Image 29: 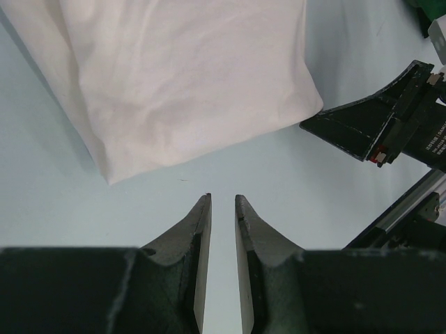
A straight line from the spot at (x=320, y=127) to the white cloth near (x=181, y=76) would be 16.6 centimetres long.
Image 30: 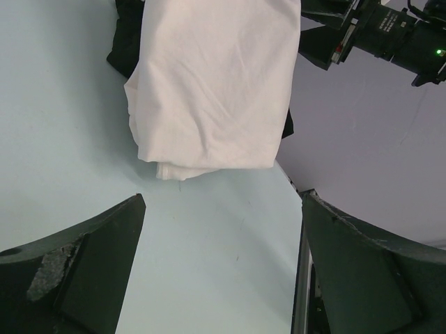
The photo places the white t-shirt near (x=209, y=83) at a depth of 28.5 centimetres.
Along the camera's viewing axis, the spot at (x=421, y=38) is 32.4 centimetres out.
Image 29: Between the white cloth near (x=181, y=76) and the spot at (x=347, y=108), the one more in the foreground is the white cloth near (x=181, y=76).
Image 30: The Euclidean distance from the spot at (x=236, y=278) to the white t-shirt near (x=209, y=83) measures 26.3 centimetres.
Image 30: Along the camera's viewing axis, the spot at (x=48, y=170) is 23.5 centimetres out.
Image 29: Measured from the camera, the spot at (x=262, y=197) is 34.0 centimetres away.
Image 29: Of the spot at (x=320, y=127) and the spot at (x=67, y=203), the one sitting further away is the spot at (x=320, y=127).
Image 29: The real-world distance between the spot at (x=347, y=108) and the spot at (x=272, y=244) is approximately 24.5 centimetres.
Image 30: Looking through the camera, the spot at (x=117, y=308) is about 11.4 centimetres away.
